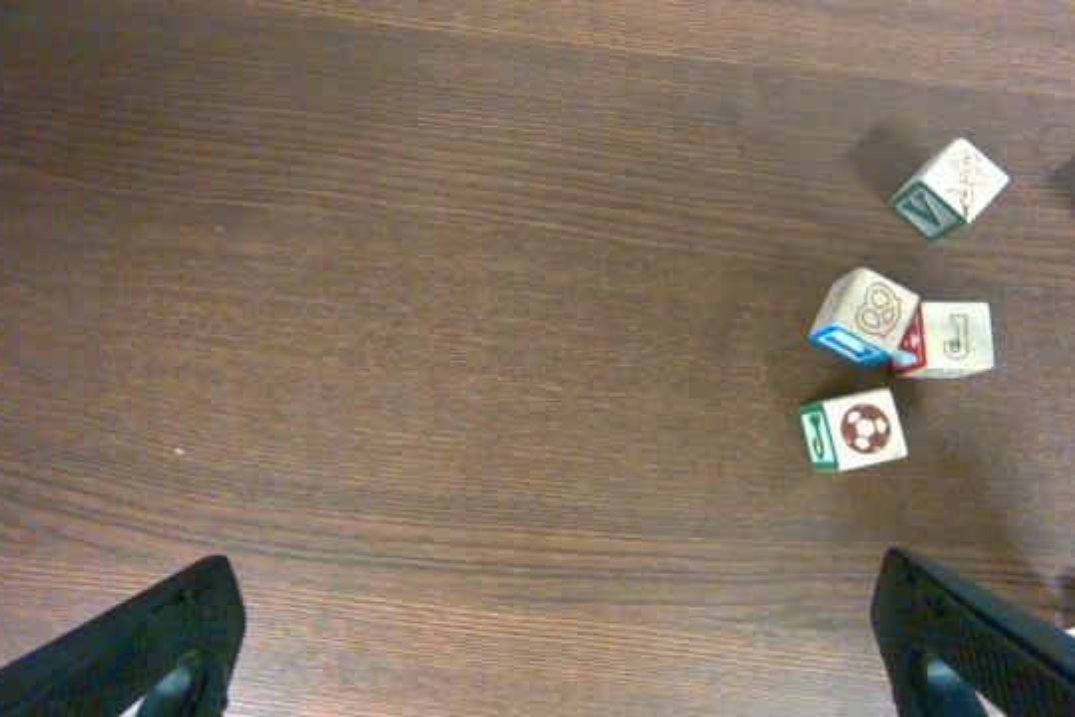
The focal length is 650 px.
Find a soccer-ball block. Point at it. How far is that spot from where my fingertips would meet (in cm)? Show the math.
Where the fingertips would meet: pixel (556, 589), depth ≈ 9.5 cm
Soccer-ball block: pixel (851, 425), depth ≈ 27.4 cm
Ahead = object depth − fingertip depth = 27.4 − 9.5 = 17.9 cm
Right of the fingertips ≈ 12.3 cm
Down from the fingertips ≈ -0.6 cm
Straight-line distance = √(ahead² + right² + down²) = √(17.9² + 12.3² + (-0.6)²) = 21.7 cm
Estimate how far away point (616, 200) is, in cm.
32.2
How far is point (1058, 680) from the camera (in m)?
0.063
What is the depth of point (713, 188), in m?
0.324
